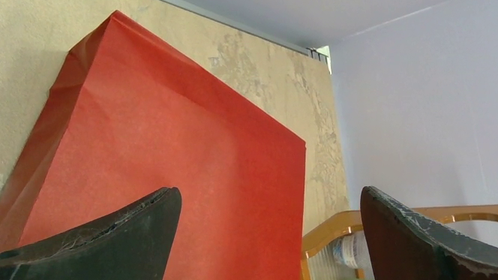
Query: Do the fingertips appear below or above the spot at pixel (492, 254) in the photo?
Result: above
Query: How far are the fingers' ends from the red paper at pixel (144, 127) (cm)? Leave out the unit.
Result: 11.2
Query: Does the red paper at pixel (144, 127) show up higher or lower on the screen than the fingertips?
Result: higher
